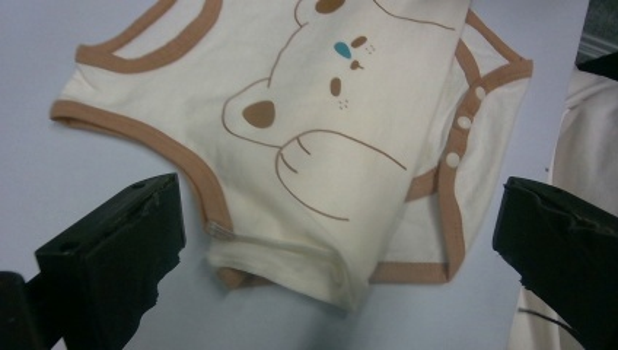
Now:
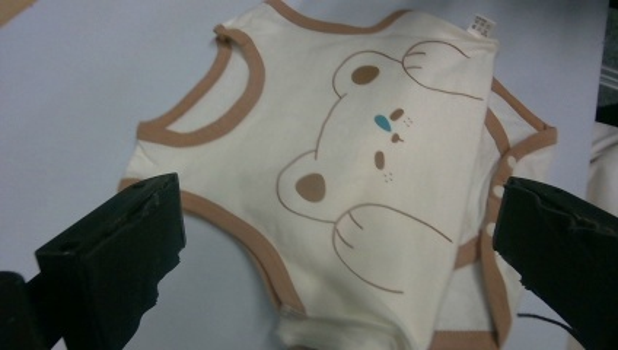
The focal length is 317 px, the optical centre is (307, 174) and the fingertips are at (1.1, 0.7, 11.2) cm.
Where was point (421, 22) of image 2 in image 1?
out of view
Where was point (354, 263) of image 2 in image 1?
[297, 187]
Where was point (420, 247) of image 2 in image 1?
[371, 174]
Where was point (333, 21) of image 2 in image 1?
out of view
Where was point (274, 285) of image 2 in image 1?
[204, 203]
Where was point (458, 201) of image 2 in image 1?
[418, 131]
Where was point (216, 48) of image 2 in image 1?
out of view
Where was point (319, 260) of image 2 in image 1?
[259, 183]
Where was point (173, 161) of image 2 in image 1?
[115, 87]
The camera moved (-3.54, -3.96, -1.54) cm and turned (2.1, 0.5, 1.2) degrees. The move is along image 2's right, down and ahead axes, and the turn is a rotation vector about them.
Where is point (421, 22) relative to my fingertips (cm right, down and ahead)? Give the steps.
In image 1: out of view, so can't triangulate
Depth ≈ 27.9 cm
Right of the camera ≈ 10.2 cm
Down from the camera ≈ -13.5 cm
Offset = (right, down, depth) − fingertips = (10.2, -13.5, 27.9) − (1.1, 0.7, 11.2) = (9.1, -14.2, 16.7) cm
If I closed now, would that point be between the fingertips? no
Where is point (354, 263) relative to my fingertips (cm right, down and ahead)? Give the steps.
In image 1: (297, 187)
Lens distortion: small
With the camera's turn undone = (297, 187) rotated by (-2.1, -0.5, -1.2) degrees = (295, 199)
Disparity in y = 199 − 263 = -64 px
Pixels from centre = 199 − 174 = 25 px
Depth = (focal length × move down − pixels from centre × move ahead) / disparity = (317 × (-3.96) − 25 × (-1.54)) / (-64) = (-1255.32 − (-38.5)) / (-64) = -1216.82 / (-64) = 19.0 cm
Right of the camera = (x − centre x) × depth / focal length = (354 − 307) × 19.0 / 317 = 2.8 cm
Down from the camera = (y − centre y) × depth / focal length = (263 − 174) × 19.0 / 317 = 5.3 cm
Offset = (right, down, depth) − fingertips = (2.8, 5.3, 19.0) − (1.1, 0.7, 11.2) = (1.7, 4.6, 7.8) cm
If I closed now, would that point be between the fingertips? no
